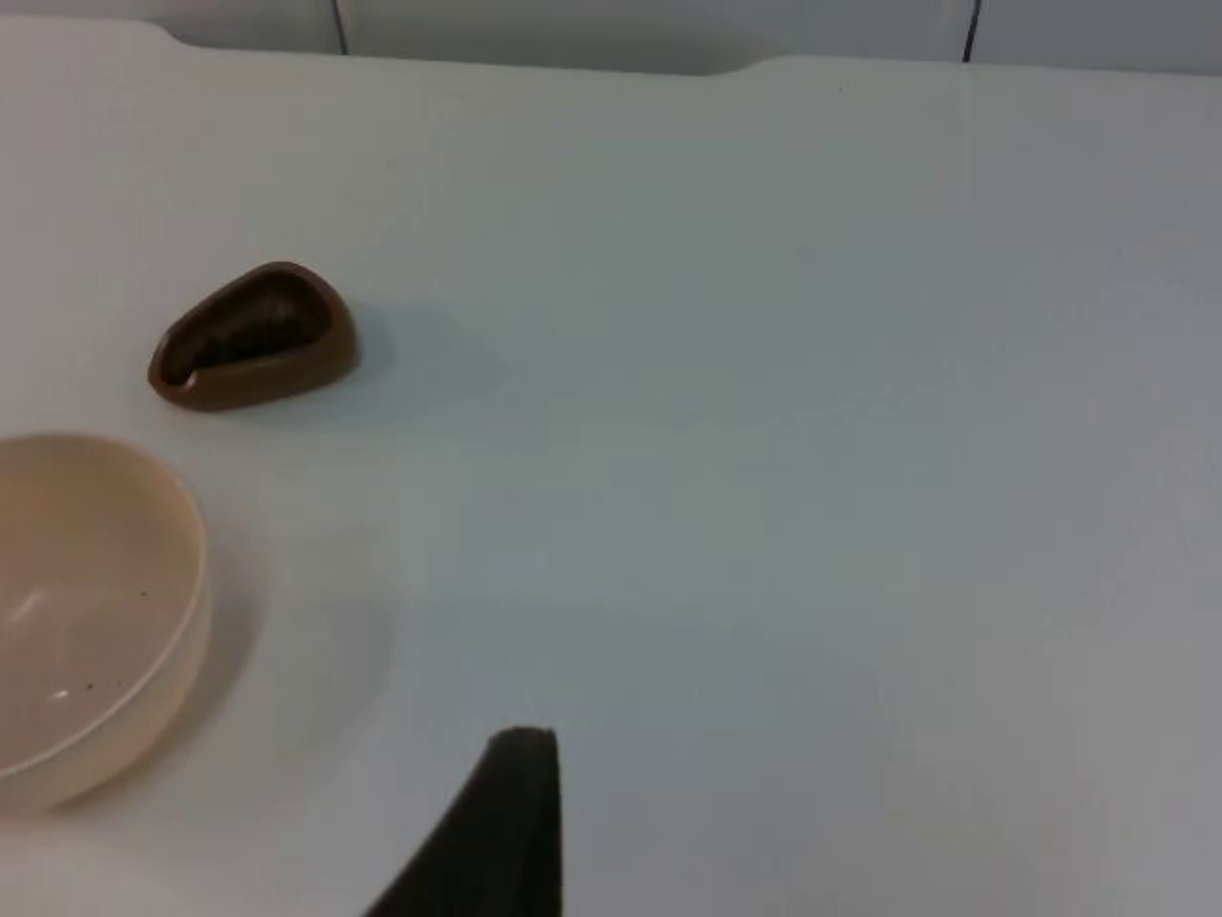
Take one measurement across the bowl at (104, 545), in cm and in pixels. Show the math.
True size ≈ 12.8 cm
Edges: (105, 440), (105, 780)
Size in pixels = 780 - 440 = 340 px
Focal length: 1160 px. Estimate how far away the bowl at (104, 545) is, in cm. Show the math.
Depth = focal length * true size / size in pixels = 1160 * 12.8 / 340 = 43.7 cm
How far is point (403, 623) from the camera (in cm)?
46.2
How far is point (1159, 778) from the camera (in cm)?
40.7
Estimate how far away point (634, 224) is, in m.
0.622
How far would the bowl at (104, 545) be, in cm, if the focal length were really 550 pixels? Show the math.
Depth = focal length * true size / size in pixels = 550 * 12.8 / 340 = 20.7 cm
